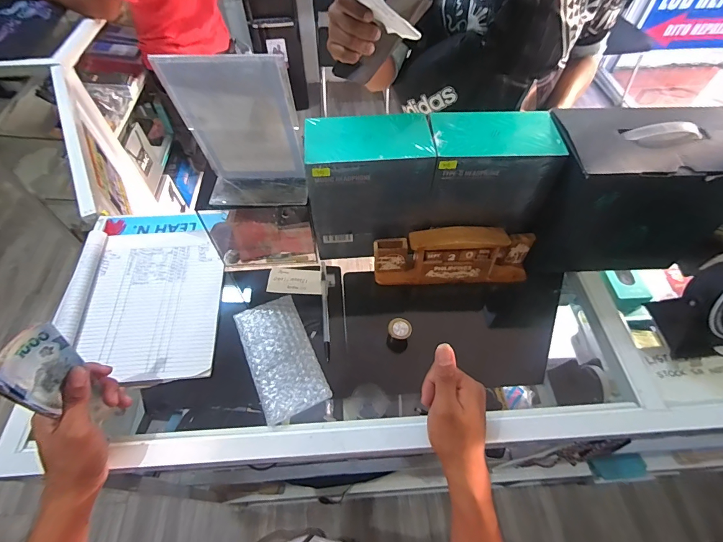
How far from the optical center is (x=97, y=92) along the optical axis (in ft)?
3.607

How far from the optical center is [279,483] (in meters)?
1.039

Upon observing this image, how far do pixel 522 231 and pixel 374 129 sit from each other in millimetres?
270

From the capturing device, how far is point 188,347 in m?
0.509

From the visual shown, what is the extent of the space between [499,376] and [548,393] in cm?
10.1

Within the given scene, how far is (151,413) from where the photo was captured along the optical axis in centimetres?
68.7

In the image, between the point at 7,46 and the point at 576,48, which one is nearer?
the point at 576,48

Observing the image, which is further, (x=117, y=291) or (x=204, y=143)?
(x=117, y=291)

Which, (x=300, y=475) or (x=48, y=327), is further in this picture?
(x=300, y=475)

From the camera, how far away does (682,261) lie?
0.580 metres

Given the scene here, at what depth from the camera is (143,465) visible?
43.2 cm

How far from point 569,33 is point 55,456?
101.6cm

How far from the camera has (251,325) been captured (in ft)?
1.722

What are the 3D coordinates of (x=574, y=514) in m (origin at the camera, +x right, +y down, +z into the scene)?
(0.710, 0.811, 1.222)

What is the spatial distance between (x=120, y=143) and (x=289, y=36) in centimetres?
148.8

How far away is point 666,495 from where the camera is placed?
4.047 ft

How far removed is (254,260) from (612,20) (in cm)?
89.7

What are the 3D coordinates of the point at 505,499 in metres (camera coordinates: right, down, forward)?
(0.510, 0.810, 1.300)

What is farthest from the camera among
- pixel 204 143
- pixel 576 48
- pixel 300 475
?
pixel 300 475

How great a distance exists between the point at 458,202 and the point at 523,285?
0.839ft

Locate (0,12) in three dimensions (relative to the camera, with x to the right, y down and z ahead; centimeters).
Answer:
(-105.0, -75.1, 106.7)

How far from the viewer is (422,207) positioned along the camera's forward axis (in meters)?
0.523

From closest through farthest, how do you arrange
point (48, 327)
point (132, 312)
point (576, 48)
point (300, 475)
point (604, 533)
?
point (48, 327), point (132, 312), point (576, 48), point (300, 475), point (604, 533)
